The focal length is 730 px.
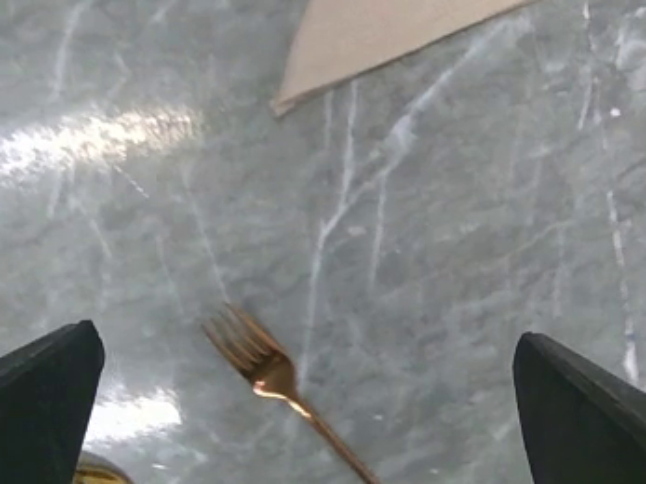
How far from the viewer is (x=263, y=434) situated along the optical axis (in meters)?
0.372

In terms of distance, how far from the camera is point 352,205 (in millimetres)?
375

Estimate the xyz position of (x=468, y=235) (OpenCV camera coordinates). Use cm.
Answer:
(7.7, -0.3, 38.6)

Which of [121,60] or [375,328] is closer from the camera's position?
[121,60]

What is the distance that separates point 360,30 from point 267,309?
0.149 meters

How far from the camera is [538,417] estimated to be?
0.134m

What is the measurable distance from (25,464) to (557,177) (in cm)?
33.5

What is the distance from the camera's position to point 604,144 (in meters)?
0.397

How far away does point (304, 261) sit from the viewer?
372 mm

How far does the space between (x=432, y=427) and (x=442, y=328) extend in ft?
0.176

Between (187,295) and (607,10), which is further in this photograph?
(607,10)

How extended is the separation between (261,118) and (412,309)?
0.126m

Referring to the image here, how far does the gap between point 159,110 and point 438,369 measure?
0.195 m

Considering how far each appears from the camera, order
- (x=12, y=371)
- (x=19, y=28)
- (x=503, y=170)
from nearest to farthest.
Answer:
1. (x=12, y=371)
2. (x=19, y=28)
3. (x=503, y=170)

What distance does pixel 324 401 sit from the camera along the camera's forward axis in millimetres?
377

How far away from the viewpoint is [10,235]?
0.347 m

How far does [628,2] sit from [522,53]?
69mm

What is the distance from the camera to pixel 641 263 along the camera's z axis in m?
0.404

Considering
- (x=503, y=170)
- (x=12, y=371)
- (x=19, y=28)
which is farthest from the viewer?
(x=503, y=170)

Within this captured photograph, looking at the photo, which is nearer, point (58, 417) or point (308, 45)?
point (58, 417)

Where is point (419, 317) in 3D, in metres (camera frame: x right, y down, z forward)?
(0.051, 0.040, 0.384)

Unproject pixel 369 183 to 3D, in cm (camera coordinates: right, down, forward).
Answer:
(2.4, -3.0, 37.6)

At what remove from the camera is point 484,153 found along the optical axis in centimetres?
38.5
